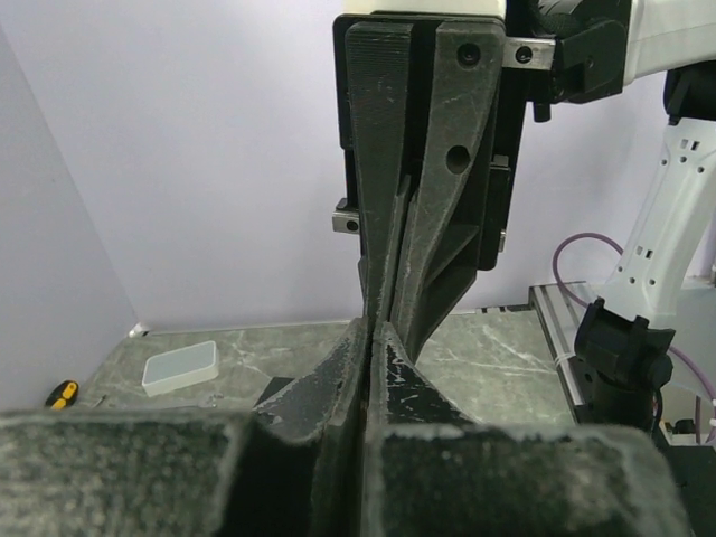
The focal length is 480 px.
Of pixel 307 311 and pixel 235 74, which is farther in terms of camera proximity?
pixel 307 311

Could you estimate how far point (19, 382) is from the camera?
672 millimetres

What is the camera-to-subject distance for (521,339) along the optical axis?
69.2cm

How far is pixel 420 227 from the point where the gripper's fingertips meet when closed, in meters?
0.036

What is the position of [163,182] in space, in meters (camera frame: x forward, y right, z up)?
(0.780, -0.303, 0.134)

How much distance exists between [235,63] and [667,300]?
0.608m

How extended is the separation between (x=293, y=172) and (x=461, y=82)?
0.613 meters

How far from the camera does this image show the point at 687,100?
0.408 meters

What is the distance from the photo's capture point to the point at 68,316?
0.762 metres

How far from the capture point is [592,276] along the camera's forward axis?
0.779 metres

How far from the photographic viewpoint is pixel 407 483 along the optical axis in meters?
0.031

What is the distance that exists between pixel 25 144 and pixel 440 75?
754 mm

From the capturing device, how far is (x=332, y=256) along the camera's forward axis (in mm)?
810

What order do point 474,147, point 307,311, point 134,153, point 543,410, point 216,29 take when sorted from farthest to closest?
1. point 307,311
2. point 134,153
3. point 216,29
4. point 543,410
5. point 474,147

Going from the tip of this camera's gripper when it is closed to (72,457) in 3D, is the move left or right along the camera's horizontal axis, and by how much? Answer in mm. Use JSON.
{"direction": "left", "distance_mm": 24}

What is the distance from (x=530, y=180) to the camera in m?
0.710

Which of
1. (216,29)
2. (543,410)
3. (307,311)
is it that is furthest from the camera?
(307,311)

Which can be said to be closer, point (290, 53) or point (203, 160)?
point (290, 53)

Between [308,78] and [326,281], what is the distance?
326mm

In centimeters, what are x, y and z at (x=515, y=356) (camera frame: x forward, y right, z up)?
(66.3, 22.1, -12.3)

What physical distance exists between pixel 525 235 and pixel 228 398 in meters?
0.509

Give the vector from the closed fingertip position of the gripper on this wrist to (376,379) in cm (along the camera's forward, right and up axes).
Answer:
(-5.4, -0.1, -0.4)

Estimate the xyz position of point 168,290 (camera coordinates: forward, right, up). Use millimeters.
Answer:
(880, -334, -39)

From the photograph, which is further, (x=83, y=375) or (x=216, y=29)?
(x=83, y=375)

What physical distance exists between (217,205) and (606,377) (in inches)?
23.98

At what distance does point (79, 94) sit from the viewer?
72.6cm

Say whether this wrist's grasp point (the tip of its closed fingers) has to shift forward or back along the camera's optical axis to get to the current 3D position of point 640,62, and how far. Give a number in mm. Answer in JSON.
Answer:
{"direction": "forward", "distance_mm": 146}
